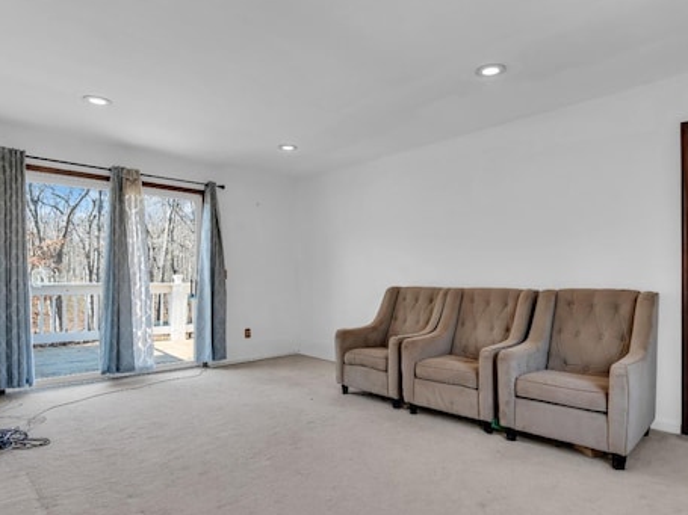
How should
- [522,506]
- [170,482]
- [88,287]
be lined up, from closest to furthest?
1. [522,506]
2. [170,482]
3. [88,287]

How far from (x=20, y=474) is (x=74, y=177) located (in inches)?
119

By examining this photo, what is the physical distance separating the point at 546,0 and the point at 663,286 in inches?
78.2

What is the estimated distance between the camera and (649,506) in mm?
1916

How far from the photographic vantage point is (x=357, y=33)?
8.40 feet

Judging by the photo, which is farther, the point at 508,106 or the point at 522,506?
the point at 508,106

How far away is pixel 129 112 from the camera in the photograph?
3.88 meters

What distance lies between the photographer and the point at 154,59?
116 inches

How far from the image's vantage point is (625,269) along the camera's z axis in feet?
10.1

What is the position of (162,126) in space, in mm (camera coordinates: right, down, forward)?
(-1559, -1141, 4204)

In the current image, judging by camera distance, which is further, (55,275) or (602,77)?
(55,275)

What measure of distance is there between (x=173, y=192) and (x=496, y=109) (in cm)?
361

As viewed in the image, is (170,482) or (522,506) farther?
(170,482)

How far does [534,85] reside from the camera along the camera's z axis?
10.2 ft

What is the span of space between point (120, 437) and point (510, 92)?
11.7 feet

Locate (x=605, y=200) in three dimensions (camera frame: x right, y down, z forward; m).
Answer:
(1.93, -0.42, 3.21)

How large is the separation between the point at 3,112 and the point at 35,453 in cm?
273

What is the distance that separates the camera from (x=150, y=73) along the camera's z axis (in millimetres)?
3134

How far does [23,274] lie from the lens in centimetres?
423

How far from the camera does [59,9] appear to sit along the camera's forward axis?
8.03ft

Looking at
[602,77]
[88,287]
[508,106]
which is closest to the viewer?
[602,77]

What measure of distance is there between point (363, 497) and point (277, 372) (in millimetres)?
2964

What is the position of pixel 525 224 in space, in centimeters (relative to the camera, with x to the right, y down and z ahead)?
(152, -28, 370)
